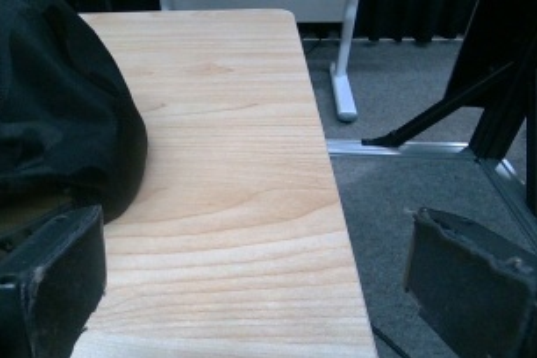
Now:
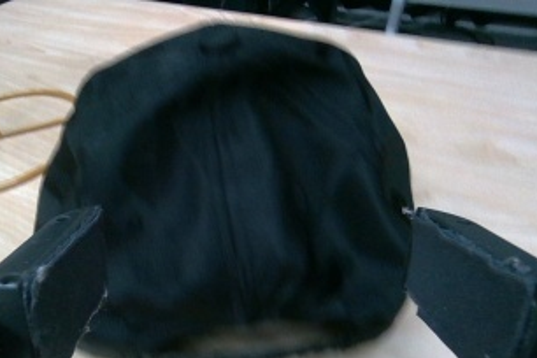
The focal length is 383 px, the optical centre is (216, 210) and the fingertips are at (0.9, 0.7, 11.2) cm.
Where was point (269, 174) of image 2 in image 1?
out of view
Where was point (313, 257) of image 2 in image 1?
out of view
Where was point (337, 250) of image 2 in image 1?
[28, 112]
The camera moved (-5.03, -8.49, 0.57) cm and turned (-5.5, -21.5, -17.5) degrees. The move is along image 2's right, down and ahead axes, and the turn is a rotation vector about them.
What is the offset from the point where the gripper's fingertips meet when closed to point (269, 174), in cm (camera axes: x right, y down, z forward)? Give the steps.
Match in image 1: out of view, so can't triangulate
Estimated depth ≈ 15.6 cm
Right of the camera = (x − centre x) × depth ÷ focal length = (269 − 216) × 15.6 ÷ 383 = 2.2 cm
Down from the camera = (y − centre y) × depth ÷ focal length = (174 − 210) × 15.6 ÷ 383 = -1.5 cm
From the fingertips = (right, down, depth) − fingertips = (2.2, -1.5, 15.6) − (0.9, 0.7, 11.2) = (1.3, -2.2, 4.4) cm
If I closed now, would that point be between the fingertips? no
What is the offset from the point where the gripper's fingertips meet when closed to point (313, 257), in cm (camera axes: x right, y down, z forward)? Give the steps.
Match in image 1: out of view, so can't triangulate
Estimated depth ≈ 15.9 cm
Right of the camera = (x − centre x) × depth ÷ focal length = (313 − 216) × 15.9 ÷ 383 = 4.0 cm
Down from the camera = (y − centre y) × depth ÷ focal length = (257 − 210) × 15.9 ÷ 383 = 2.0 cm
From the fingertips = (right, down, depth) − fingertips = (4.0, 2.0, 15.9) − (0.9, 0.7, 11.2) = (3.1, 1.3, 4.7) cm
If I closed now, would that point be between the fingertips? no
